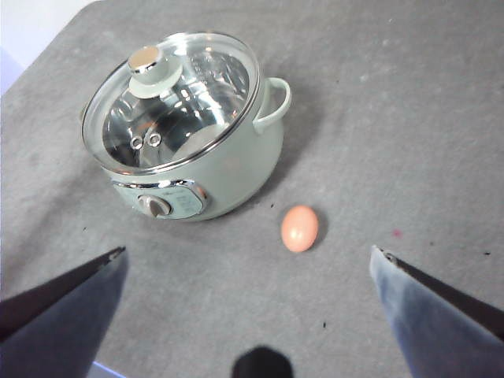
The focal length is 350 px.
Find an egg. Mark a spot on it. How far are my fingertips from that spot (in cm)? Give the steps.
Where the fingertips would meet: pixel (258, 256), depth ~ 13.4 cm
Egg: pixel (298, 228), depth ~ 40.5 cm
Ahead = object depth - fingertip depth = 40.5 - 13.4 = 27.1 cm
Right of the fingertips ~ 4.6 cm
Down from the fingertips ~ 2.1 cm
Distance = sqrt(ahead**2 + right**2 + down**2) = sqrt(27.1**2 + 4.6**2 + 2.1**2) = 27.6 cm
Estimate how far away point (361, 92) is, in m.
0.531
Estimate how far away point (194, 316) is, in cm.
42.4
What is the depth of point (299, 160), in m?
0.500
